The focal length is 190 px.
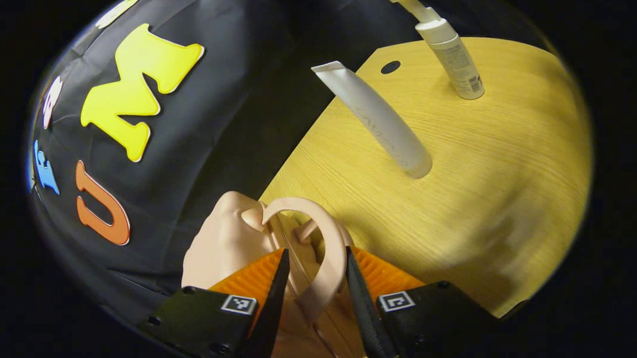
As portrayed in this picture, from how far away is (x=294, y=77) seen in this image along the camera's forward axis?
432 mm

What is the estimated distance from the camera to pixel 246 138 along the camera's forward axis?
46.2cm

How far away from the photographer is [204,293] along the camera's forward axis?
55 millimetres

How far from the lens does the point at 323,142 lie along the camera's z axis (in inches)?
15.56

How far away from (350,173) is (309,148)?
0.18 m

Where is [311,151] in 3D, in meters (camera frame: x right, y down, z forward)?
(-0.015, -0.069, 0.414)

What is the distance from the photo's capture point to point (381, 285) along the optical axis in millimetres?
77

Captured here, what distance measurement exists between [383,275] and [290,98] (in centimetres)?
49.3

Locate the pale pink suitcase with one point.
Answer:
[224,245]

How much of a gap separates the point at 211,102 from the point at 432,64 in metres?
0.50

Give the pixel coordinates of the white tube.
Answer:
[378, 120]

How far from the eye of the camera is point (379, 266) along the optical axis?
9.7 centimetres

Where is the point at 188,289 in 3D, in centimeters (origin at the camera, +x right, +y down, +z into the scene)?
(-5.8, 5.7, 5.5)

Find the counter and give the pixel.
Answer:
(502, 179)

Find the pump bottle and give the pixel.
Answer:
(452,55)

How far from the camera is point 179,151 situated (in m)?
0.40

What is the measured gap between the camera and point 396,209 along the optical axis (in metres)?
0.20

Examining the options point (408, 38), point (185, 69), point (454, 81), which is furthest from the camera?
point (408, 38)

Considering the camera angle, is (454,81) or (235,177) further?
(235,177)

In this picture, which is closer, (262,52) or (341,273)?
(341,273)

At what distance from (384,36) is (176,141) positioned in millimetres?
769
